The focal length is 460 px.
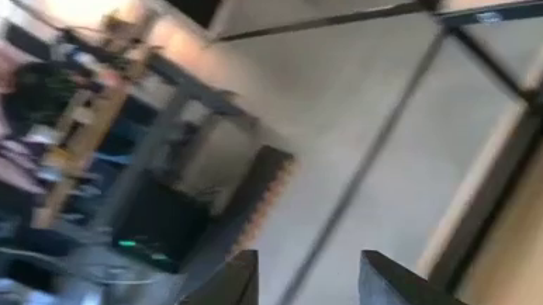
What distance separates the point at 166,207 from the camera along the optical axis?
275.8 centimetres

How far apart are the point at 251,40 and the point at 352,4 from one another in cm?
147.9

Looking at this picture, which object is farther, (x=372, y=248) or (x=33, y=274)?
(x=33, y=274)

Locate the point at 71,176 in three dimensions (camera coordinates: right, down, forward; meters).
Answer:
(-1.152, 0.139, 2.614)

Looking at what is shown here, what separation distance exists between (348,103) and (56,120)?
1.748 meters

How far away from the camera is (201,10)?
490.1 cm

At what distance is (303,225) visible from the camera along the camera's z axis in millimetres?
2105

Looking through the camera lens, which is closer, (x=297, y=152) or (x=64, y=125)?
(x=297, y=152)

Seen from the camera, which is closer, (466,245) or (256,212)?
(466,245)

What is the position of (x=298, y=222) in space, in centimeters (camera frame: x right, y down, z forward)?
(13.1, 33.6, 215.0)

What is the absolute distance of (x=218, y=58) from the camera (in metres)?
4.813

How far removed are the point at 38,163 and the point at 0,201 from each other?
1.851 ft

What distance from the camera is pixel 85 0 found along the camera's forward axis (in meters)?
4.262

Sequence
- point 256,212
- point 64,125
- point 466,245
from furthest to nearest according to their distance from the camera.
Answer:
1. point 64,125
2. point 256,212
3. point 466,245

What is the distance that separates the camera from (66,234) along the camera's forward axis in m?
2.780

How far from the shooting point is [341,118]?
2335 millimetres

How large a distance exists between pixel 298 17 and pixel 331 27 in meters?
0.622

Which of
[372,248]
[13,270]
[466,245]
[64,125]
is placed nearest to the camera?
[466,245]

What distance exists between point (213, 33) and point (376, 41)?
2.930 meters

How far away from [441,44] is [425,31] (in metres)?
0.176

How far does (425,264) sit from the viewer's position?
35.1cm

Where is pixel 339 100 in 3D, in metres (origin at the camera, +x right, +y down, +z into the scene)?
(0.361, -0.271, 2.440)

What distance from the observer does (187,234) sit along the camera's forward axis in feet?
9.303
